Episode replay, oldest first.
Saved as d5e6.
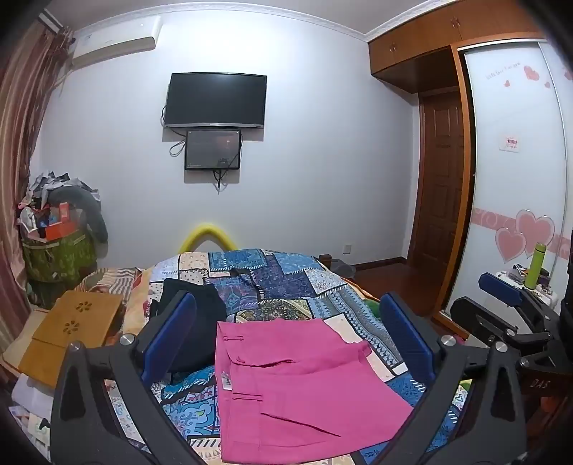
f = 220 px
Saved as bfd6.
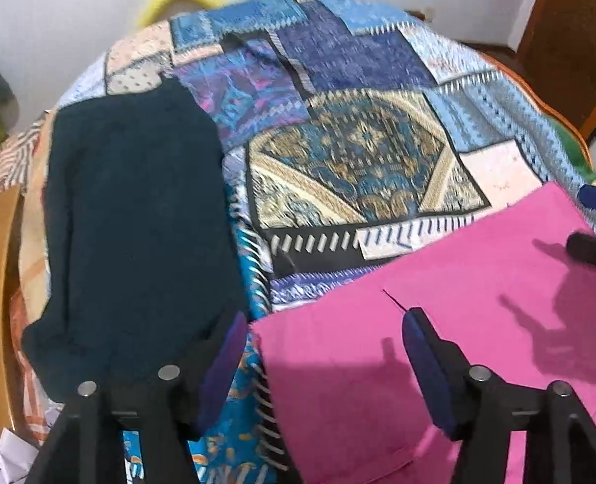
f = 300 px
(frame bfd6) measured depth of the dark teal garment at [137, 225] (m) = 0.23
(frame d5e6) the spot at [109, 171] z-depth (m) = 1.23
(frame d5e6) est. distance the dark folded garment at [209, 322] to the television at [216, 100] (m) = 1.45
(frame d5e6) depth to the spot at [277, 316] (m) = 0.60
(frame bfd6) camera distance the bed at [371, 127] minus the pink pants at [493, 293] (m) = 0.10
